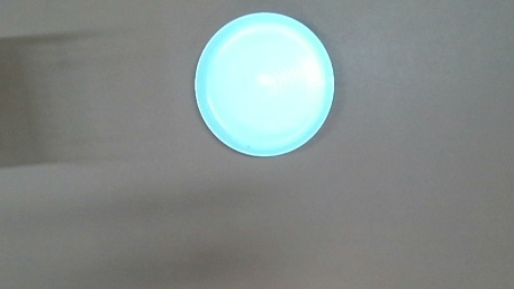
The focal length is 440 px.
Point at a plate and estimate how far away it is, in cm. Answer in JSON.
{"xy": [263, 77], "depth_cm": 59.1}
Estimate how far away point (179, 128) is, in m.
0.61
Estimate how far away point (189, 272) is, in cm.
65.2
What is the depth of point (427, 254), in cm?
63.8
